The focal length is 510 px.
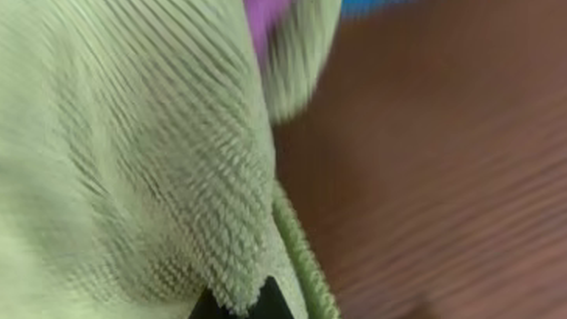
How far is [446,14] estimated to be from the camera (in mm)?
182

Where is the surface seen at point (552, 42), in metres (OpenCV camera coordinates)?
(0.092, -0.041, 0.180)

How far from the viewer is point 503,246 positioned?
17.8cm

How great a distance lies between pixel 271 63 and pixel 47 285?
0.110 metres

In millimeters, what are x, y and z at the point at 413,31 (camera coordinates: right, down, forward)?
(46, -46, 182)

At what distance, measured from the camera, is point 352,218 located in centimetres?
18.0

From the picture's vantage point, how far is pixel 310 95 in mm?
182

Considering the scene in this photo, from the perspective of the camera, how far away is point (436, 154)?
0.180m

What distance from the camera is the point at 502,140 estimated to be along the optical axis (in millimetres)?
180

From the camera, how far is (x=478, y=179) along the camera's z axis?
17.9 cm

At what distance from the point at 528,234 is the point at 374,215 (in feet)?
0.167

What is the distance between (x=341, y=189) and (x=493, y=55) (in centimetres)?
7.0

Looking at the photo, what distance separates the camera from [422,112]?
0.181m

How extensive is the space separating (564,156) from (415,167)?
0.049 m

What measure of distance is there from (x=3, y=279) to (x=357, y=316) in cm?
12.4

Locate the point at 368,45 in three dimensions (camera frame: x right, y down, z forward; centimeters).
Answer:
(3.0, -4.1, 18.2)

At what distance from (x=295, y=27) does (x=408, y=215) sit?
76 mm

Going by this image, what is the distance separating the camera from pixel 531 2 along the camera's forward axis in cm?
18.1
